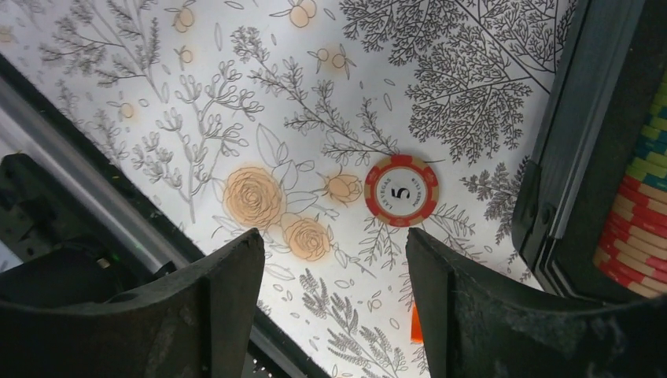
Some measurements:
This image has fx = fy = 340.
What distance lies between the loose red chip at 401,190 and the tips of the gripper in cm? Reply in plain English.
=> It measures 5.3 cm.
